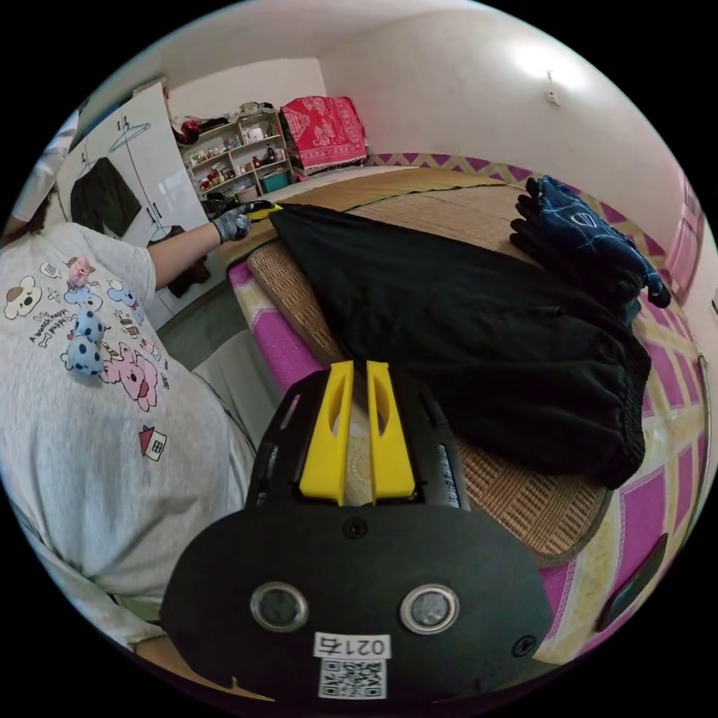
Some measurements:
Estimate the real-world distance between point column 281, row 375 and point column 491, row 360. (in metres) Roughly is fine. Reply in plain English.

Taking depth into account, point column 281, row 375 and point column 491, row 360 are 0.29 metres apart.

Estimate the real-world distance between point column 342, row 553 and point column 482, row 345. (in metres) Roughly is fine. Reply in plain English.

Taking depth into account, point column 342, row 553 and point column 482, row 345 are 0.28 metres apart.

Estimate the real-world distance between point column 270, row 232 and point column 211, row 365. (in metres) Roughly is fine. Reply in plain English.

Taking depth into account, point column 270, row 232 and point column 211, row 365 are 0.53 metres apart.

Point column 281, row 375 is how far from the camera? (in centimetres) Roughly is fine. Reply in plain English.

Measured from the camera, point column 281, row 375 is 31 centimetres away.

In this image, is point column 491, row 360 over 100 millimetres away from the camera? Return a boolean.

true

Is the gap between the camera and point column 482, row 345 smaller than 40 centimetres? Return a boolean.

true

